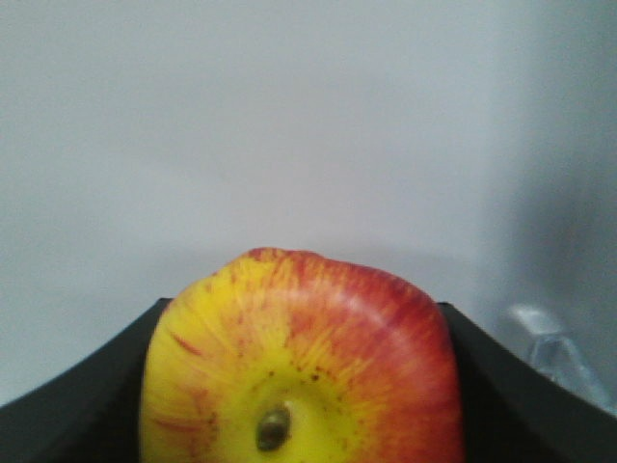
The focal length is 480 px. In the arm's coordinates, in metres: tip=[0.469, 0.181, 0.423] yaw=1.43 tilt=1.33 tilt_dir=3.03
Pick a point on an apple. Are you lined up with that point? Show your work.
Apple: at (308, 319)
Spot straight below the gripper: (307, 336)
Gap right in the image ≈ 0.003 m
Gap up in the image ≈ -0.020 m, after correcting for the viewing angle (in raw pixels, the point is above the landing spot)
Image right, in the arm's axes = (cos(yaw), sin(yaw)) = (cos(1.43), sin(1.43)) = (0.140, 0.990)
Image up, in the arm's axes = (-sin(yaw), cos(yaw)) = (-0.990, 0.140)
Move = gap right * image right + gap up * image up = 0.003 * (0.140, 0.990) + (-0.020) * (-0.990, 0.140) = (0.020, 0.000) m
New position = tip + move = (0.469, 0.181) + (0.020, 0.000) = (0.489, 0.181) m
Length of the move = sqrt(0.020^2 + 0.000^2) = 0.02000 m
Lined up (within 0.02 m)? 0.02000 >= 0.02, so no
